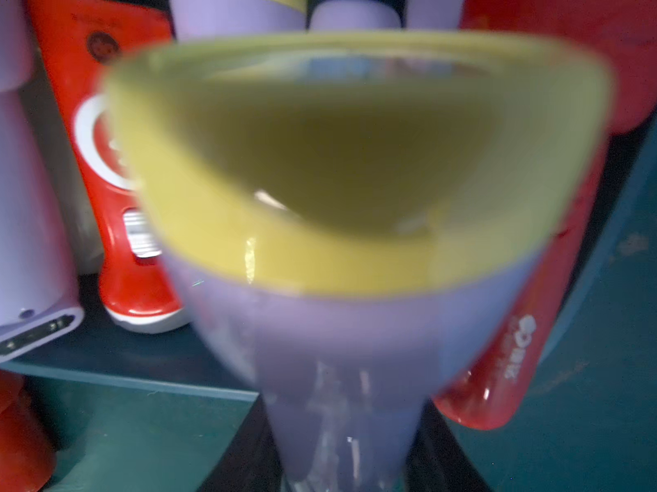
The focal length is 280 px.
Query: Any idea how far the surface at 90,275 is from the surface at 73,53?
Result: 83 millimetres
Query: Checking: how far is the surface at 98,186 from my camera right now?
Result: 98 millimetres
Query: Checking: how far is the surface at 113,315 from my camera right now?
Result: 117 millimetres
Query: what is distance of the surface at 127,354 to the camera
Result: 116 millimetres
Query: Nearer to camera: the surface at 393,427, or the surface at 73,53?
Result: the surface at 393,427
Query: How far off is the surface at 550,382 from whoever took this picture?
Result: 200 millimetres
